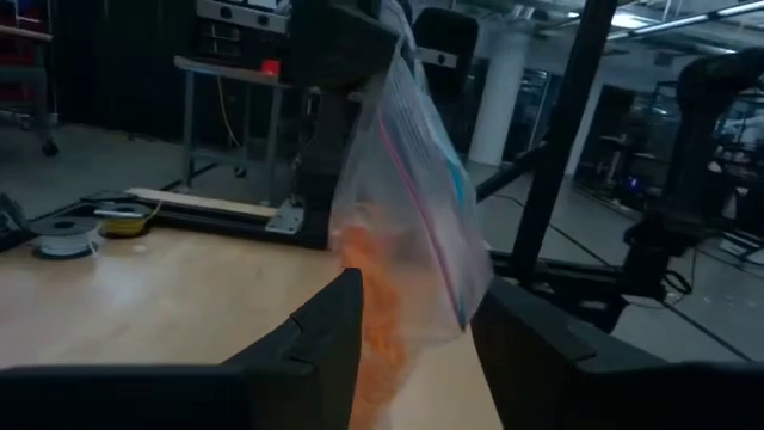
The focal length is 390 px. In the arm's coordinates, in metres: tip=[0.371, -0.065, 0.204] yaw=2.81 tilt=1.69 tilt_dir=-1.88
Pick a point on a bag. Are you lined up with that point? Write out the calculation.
Bag: at (411, 227)
Spot straight below the gripper: (420, 285)
Error right in the picture ≈ -0.006 m
Error up in the picture ≈ 0.003 m
Picture right, in the arm's axes = (cos(yaw), sin(yaw)) = (cos(2.81), sin(2.81)) = (-0.946, 0.326)
Picture up, in the arm's axes = (-sin(yaw), cos(yaw)) = (-0.326, -0.946)
Move = error right × picture right + error up × picture up = -0.006 × (-0.946, 0.326) + 0.003 × (-0.326, -0.946) = (0.005, -0.005) m
Goal = tip + move = (0.371, -0.065) + (0.005, -0.005) = (0.376, -0.070) m
Distance to move = √(0.005² + (-0.005)²) = 0.007 m
Lined up (within 0.02 m)? 0.007 < 0.02, so yes
